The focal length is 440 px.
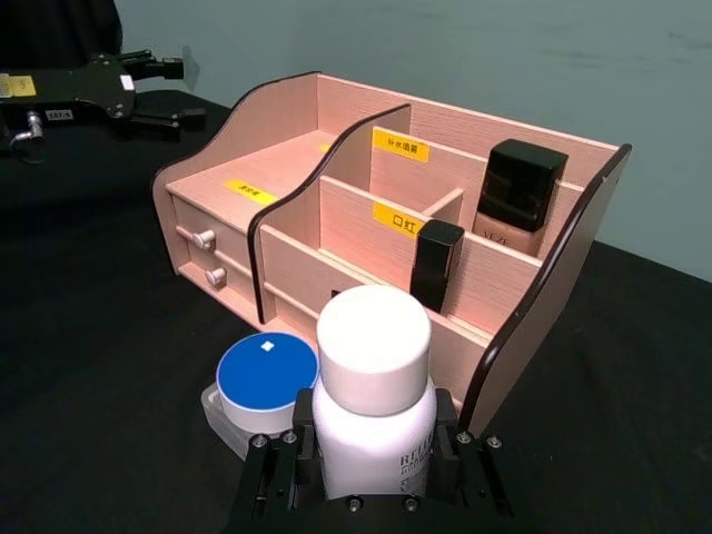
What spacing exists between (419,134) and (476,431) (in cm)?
23.8

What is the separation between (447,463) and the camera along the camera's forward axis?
0.14m

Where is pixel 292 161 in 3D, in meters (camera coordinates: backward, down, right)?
(-0.376, -0.091, -0.052)

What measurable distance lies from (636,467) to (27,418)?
1.179 feet

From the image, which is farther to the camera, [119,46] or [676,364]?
[119,46]

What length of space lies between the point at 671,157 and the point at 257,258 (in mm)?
364

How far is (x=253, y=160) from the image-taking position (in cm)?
37.5

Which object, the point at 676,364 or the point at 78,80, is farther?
the point at 78,80

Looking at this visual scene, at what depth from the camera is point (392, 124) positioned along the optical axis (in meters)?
0.35

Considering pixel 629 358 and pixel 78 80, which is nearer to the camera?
pixel 629 358

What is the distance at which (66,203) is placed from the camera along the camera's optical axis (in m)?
0.48

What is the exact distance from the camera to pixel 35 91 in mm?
337

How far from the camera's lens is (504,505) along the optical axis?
0.12m

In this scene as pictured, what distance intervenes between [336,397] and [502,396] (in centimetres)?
17.5

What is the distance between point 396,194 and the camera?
13.57 inches

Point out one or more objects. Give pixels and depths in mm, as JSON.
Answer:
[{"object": "bottle", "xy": [374, 384], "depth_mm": 118}]

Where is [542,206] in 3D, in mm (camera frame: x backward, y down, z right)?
(-239, -33, 104)

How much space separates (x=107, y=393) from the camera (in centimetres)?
27.9
